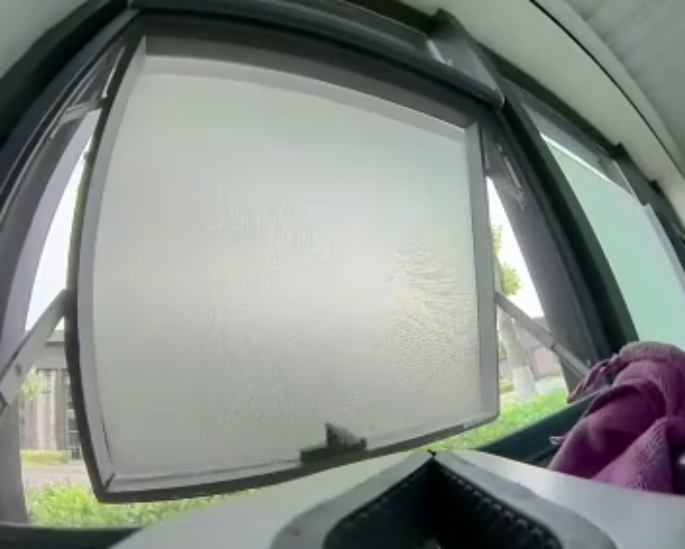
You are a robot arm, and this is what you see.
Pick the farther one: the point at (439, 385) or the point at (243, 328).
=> point at (439, 385)
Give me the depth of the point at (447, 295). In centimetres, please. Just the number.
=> 57.9
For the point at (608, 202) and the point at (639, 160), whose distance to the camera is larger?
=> point at (639, 160)
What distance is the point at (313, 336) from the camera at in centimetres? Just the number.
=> 48.4
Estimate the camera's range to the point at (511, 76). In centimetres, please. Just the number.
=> 113.1
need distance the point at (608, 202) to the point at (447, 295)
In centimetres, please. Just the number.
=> 107.1
